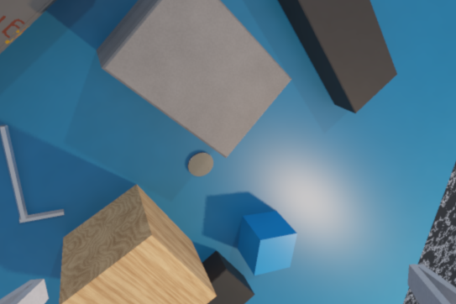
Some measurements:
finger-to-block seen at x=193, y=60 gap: 99 mm
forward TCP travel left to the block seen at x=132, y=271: 77 mm
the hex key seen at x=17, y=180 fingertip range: 158 mm
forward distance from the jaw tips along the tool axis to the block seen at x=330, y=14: 144 mm
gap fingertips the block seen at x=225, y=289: 188 mm
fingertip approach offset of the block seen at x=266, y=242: 144 mm
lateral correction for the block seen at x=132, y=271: left
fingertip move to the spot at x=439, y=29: right by 171 mm, then up by 80 mm, then forward by 231 mm
